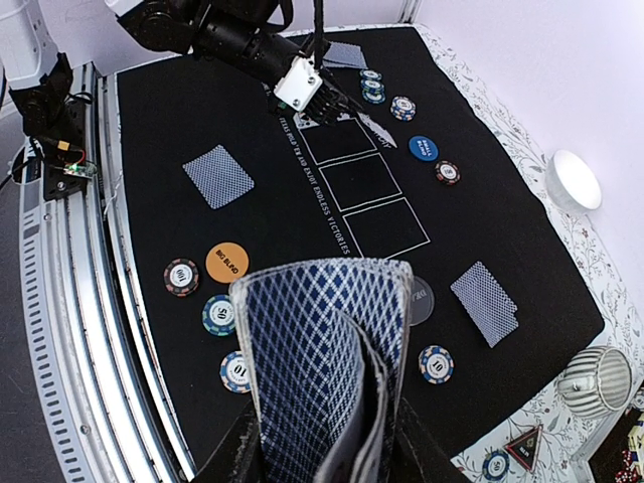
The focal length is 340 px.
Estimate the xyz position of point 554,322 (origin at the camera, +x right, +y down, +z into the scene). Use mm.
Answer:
(330, 119, 404)

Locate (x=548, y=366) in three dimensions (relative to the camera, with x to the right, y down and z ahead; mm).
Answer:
(306, 173, 375)

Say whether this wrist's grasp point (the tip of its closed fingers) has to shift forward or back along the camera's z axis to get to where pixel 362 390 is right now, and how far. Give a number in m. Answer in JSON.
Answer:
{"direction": "back", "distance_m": 0.028}

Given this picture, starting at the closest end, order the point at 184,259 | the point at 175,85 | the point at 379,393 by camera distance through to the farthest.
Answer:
the point at 379,393 → the point at 184,259 → the point at 175,85

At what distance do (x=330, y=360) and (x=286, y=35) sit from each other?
0.663 metres

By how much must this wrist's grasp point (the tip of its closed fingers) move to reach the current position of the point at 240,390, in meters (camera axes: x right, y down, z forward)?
(-0.082, 0.094, 0.210)

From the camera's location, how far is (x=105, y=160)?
1.370 feet

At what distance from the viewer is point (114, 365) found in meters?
0.302

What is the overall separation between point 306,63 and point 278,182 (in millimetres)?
165

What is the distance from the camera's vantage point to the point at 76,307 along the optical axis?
0.319 m

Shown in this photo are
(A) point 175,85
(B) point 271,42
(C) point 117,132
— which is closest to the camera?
(B) point 271,42

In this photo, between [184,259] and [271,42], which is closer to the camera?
[271,42]

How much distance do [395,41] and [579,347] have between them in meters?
0.661

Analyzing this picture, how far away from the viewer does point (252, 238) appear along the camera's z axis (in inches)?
15.39

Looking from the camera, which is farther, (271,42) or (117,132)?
(117,132)

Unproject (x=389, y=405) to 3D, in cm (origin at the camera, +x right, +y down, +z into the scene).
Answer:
(1.4, 3.5, 6.5)

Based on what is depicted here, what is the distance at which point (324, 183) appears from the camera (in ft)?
1.444

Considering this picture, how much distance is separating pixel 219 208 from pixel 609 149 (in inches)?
24.50

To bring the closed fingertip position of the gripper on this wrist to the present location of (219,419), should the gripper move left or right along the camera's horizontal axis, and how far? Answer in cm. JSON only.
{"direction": "left", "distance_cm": 10.6}

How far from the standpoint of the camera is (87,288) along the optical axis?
0.330 metres

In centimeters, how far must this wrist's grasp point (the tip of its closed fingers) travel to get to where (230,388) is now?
24.6

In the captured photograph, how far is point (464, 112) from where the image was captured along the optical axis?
56.0 cm

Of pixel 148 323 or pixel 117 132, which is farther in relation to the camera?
pixel 117 132

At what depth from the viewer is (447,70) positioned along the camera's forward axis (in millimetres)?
618

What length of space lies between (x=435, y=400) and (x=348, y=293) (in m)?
0.339

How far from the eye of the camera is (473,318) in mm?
386

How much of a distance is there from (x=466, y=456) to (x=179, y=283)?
0.379 m
